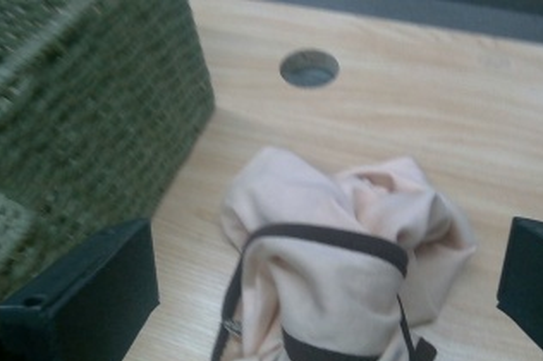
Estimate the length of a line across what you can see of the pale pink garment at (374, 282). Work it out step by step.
Real size ≈ 10.9 cm
Opposite edges: (242, 279), (448, 285)
Size in the image = √((448 − 242)² + (285 − 279)²) = 206 px
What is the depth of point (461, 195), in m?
0.242
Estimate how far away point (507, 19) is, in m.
1.324
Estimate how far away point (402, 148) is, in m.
0.263
